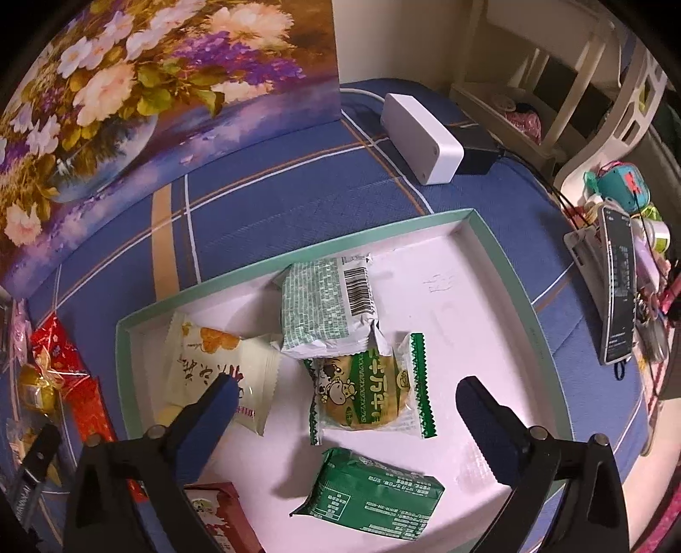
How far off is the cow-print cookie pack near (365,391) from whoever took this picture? 13.9 cm.
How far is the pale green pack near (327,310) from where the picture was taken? 13.9 cm.
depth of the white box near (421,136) 19.8 cm.
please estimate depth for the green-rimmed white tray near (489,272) 18.3 cm.
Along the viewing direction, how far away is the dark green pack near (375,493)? 11.5 cm.
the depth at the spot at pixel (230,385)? 9.4 cm.
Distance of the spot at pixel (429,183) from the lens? 22.0 cm.
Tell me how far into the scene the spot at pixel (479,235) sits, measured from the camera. 18.3 cm.
